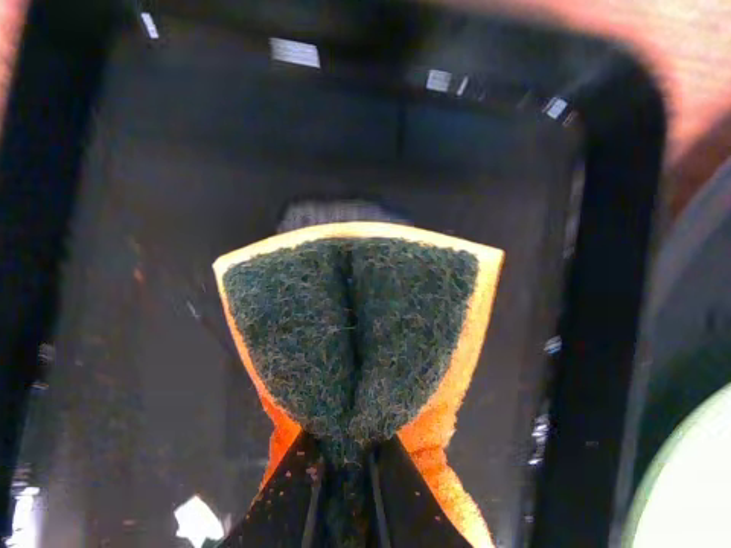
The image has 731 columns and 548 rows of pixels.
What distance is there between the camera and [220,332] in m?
0.165

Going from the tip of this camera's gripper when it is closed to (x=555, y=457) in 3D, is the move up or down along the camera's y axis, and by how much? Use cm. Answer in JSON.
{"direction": "down", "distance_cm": 2.9}

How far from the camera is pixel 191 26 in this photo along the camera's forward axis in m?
0.165

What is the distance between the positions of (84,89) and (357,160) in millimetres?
92

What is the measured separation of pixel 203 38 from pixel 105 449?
14.3 centimetres

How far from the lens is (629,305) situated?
0.152 metres

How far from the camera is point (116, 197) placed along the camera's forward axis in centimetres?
16.2

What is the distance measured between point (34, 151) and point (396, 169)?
113mm

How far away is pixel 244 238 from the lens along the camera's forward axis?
0.550ft

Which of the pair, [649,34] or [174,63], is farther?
[649,34]

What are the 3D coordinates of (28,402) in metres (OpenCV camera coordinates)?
(-0.109, 0.042, 0.154)

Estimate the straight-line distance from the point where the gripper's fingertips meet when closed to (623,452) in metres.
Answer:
0.096

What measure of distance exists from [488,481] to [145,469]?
117 millimetres

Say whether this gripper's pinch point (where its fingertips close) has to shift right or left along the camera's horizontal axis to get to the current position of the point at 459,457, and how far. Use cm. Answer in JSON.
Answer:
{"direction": "right", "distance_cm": 3.7}

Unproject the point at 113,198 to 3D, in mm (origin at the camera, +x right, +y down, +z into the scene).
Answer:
(-84, -25, 162)

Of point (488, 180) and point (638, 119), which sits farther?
point (488, 180)

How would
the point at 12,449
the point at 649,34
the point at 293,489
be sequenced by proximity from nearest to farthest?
the point at 293,489 → the point at 12,449 → the point at 649,34

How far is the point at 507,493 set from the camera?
17.6cm

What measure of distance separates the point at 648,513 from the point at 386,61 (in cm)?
18.5

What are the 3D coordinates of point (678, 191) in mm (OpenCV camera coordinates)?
(119, -32, 193)

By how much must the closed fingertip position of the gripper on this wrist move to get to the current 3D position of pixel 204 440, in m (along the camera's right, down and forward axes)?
(-0.049, 0.022, 0.069)

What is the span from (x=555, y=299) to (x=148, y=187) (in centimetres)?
14.8

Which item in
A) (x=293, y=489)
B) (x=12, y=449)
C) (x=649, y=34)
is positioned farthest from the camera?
(x=649, y=34)

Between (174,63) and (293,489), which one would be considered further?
(174,63)

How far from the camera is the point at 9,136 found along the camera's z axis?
0.127 meters

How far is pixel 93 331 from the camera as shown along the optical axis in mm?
160

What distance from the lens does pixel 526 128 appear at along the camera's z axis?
0.597ft
